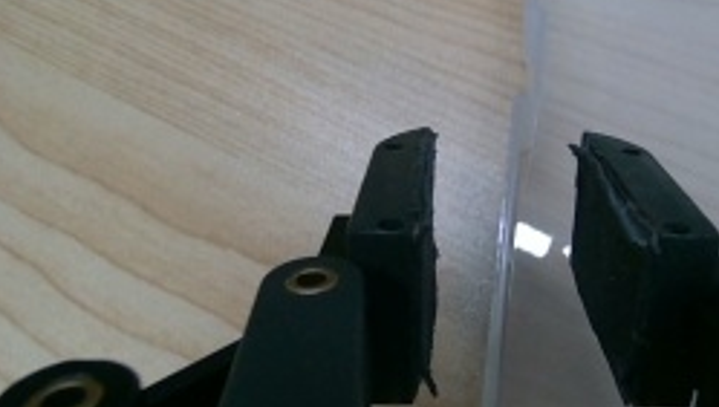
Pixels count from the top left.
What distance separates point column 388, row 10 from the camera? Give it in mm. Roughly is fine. 150
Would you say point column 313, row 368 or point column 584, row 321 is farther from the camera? point column 584, row 321
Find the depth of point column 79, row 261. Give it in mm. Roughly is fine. 136
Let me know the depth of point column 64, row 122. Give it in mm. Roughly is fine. 151
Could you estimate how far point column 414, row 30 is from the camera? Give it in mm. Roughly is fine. 146
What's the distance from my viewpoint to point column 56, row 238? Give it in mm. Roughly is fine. 139
